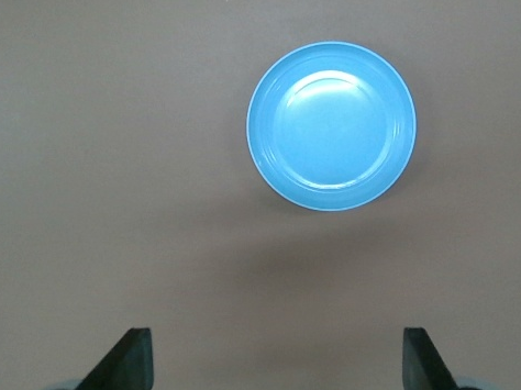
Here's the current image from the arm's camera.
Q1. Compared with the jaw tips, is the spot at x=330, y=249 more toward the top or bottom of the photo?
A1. top

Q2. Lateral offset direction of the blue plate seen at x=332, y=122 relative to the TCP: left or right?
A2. right

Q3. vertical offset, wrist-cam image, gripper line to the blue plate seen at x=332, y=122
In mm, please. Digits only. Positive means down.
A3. -96

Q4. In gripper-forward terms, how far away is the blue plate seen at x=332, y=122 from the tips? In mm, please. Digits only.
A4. 358

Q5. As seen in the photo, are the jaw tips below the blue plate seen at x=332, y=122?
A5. yes

